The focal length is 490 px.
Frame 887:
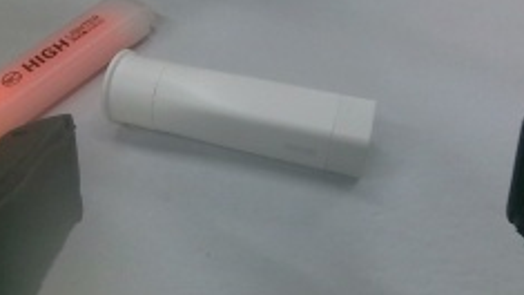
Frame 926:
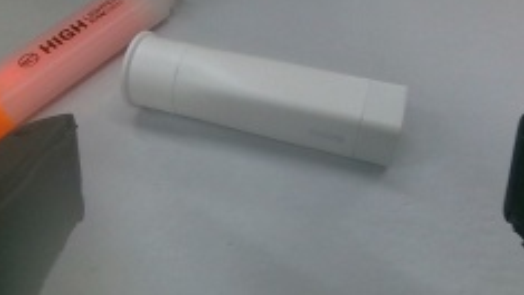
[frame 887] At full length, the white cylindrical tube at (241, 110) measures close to 8.7 centimetres.
